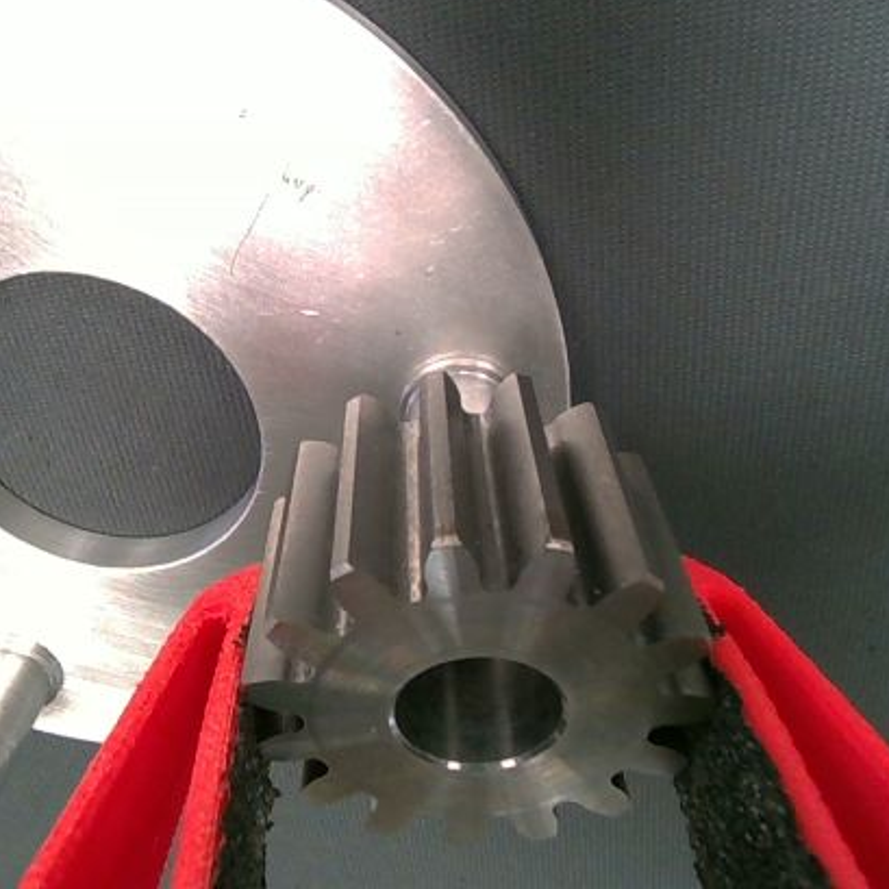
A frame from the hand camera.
**How wide do my fingers need to spread to hold the grey planetary gear @ column 477, row 640, in cm?**
3.8 centimetres

**Range to the grey planetary gear @ column 477, row 640, in cm?**
7.0 centimetres

